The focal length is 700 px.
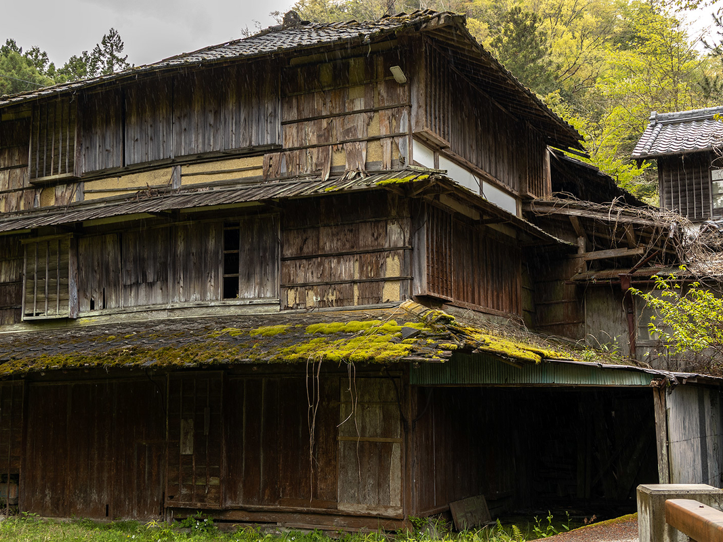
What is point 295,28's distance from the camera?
53.0 feet

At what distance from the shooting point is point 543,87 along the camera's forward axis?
29.4 m

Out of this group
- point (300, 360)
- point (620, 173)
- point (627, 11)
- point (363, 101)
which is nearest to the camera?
point (300, 360)

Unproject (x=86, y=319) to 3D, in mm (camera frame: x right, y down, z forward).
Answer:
(-5781, 1019, 14835)

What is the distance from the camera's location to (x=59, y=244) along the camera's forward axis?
1522 centimetres

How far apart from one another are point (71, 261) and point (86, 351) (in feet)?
10.8

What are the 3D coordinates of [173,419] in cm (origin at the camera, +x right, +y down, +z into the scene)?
(-354, 280, 1330)

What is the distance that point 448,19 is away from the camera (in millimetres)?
11667

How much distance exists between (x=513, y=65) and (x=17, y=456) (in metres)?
23.7

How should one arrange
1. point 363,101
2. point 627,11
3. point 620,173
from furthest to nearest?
1. point 627,11
2. point 620,173
3. point 363,101

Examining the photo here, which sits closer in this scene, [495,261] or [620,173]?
[495,261]

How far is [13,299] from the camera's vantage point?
15894 millimetres

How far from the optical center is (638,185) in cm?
3152

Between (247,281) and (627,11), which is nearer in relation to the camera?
(247,281)

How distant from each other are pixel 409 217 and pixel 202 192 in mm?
4251

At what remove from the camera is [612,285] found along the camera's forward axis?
1633cm

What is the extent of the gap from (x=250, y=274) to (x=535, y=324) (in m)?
7.69

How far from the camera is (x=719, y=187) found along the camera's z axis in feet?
71.8

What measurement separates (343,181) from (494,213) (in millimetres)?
3152

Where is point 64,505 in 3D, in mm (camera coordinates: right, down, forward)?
(-5895, 4666, 14033)

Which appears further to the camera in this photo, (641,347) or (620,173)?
(620,173)

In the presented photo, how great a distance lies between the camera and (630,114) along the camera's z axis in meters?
31.0

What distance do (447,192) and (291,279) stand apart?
10.8ft
